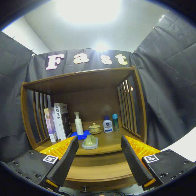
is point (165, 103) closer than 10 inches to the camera No
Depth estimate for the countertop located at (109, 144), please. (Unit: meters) 0.377 meters or so.
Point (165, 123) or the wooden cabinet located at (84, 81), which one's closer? Should be the wooden cabinet located at (84, 81).
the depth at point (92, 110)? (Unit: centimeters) Roughly 67.3 centimeters from the viewpoint.
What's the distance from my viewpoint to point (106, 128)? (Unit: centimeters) It's roughly 56.3 centimeters from the lens.
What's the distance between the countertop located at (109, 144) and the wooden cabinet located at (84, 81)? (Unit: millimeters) About 390 millimeters, straight-line.
